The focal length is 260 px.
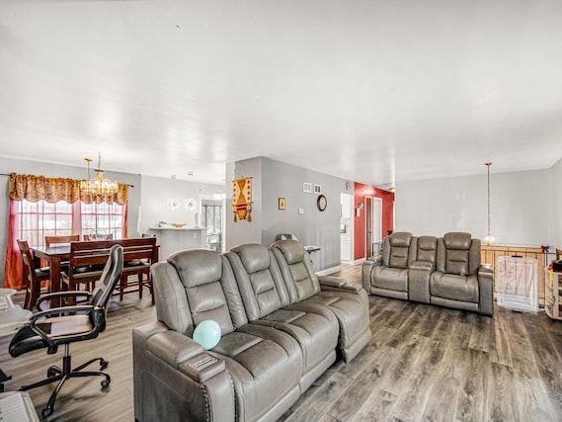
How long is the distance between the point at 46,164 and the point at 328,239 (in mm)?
6394

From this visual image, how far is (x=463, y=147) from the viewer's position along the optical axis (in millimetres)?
4045

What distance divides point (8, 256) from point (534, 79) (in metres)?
8.06

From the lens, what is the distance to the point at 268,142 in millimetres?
3951

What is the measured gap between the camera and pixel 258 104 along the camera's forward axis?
2.62m

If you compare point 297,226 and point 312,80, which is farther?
point 297,226

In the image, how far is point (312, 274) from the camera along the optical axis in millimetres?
3184

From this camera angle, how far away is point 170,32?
1.63 m

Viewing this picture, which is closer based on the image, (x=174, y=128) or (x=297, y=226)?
(x=174, y=128)

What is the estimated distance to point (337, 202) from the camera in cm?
703

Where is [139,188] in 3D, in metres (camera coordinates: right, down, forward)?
(-3.73, -0.60, 7.14)

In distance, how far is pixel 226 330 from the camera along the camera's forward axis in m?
2.14

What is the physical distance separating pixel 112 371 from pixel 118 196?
512 centimetres

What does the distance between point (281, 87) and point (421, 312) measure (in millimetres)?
3699

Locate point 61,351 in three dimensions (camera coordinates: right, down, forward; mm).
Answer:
(-2333, 1501, 2918)

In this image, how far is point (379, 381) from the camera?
2.21 meters

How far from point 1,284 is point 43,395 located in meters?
4.45

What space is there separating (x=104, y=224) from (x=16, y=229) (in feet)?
4.85

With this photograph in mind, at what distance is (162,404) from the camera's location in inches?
62.9

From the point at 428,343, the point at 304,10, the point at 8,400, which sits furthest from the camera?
the point at 428,343

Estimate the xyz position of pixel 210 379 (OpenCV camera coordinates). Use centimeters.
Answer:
(-36, 88, 137)

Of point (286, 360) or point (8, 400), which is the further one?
point (286, 360)

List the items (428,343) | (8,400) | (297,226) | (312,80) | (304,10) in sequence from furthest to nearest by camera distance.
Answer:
(297,226) > (428,343) > (312,80) > (304,10) > (8,400)
